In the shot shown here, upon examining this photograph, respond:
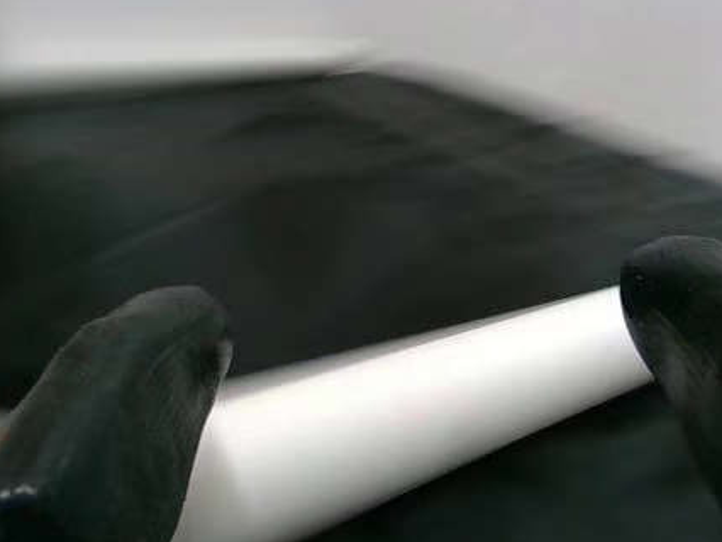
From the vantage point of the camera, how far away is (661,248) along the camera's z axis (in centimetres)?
9.6

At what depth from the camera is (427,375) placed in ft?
0.567

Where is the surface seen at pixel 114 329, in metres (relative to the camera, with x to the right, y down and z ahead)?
(-0.028, 0.007, 0.078)

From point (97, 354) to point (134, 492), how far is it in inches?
0.58

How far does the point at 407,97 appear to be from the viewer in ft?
2.192

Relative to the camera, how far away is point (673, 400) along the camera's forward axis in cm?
8.9

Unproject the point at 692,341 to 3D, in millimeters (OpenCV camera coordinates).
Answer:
(40, 8, 83)

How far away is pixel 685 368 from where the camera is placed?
0.278 feet

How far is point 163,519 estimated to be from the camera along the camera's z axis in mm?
76

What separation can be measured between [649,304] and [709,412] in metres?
0.018

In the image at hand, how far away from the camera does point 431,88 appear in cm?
71.0

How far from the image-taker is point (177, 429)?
79 mm

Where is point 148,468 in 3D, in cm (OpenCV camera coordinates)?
(-2.2, 2.1, 7.2)

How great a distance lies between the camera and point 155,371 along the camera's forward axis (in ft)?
0.245
